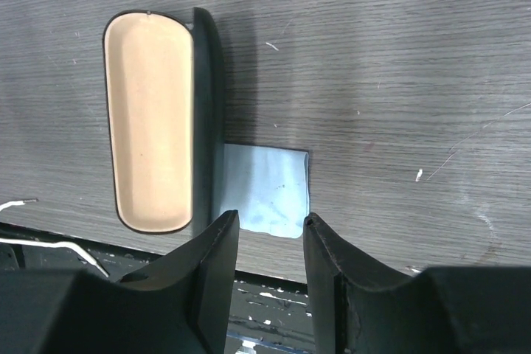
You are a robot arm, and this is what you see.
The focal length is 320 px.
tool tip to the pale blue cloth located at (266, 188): 3.5in
